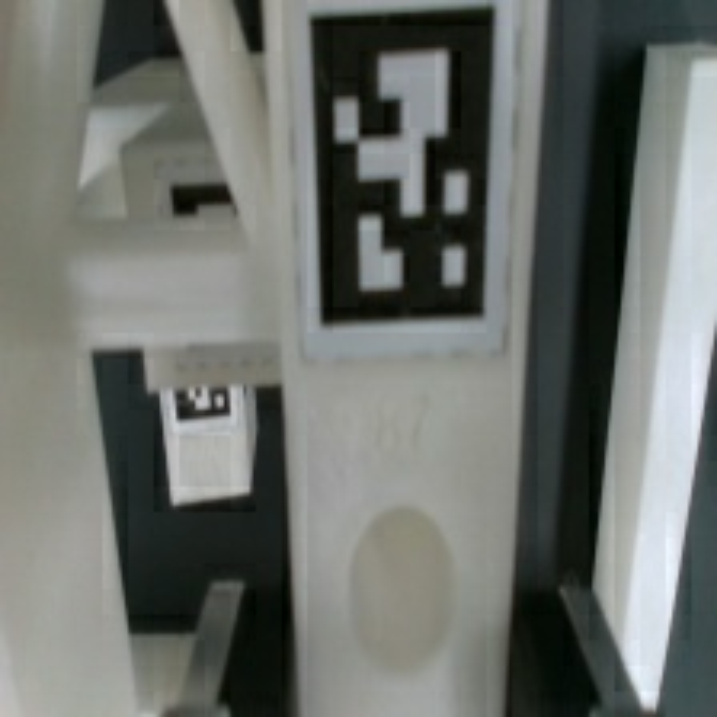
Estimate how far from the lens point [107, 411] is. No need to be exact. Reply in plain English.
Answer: Point [107, 411] is at a depth of 23 cm.
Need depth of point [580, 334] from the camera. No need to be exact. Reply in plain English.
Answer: In this image, the depth of point [580, 334] is roughly 22 cm.
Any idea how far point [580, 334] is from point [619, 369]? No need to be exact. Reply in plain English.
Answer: The estimated distance from point [619, 369] to point [580, 334] is 2 cm.
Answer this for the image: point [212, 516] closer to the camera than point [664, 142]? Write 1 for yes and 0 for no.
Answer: 0
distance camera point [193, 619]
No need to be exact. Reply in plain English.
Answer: Seen from the camera, point [193, 619] lies at a depth of 25 cm.
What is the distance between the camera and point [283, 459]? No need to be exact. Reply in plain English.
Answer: The camera's distance to point [283, 459] comes out to 23 cm.
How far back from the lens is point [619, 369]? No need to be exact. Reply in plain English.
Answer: Relative to the camera, point [619, 369] sits at a depth of 22 cm.
